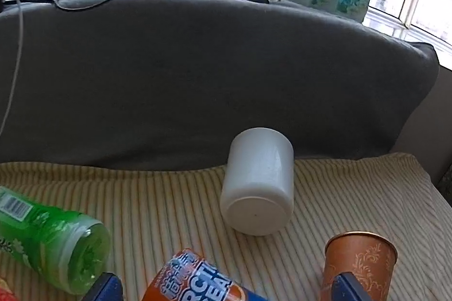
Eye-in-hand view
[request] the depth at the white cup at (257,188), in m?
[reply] Its depth is about 0.257 metres.
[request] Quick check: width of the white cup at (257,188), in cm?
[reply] That'd be about 6.7 centimetres.
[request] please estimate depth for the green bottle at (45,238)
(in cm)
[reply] 18.9 centimetres from the camera.
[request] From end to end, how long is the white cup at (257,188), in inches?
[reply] It's about 4.4 inches long.
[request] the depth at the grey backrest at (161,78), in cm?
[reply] 30.7 centimetres or so.
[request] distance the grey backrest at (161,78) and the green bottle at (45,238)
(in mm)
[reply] Estimated: 210 millimetres.
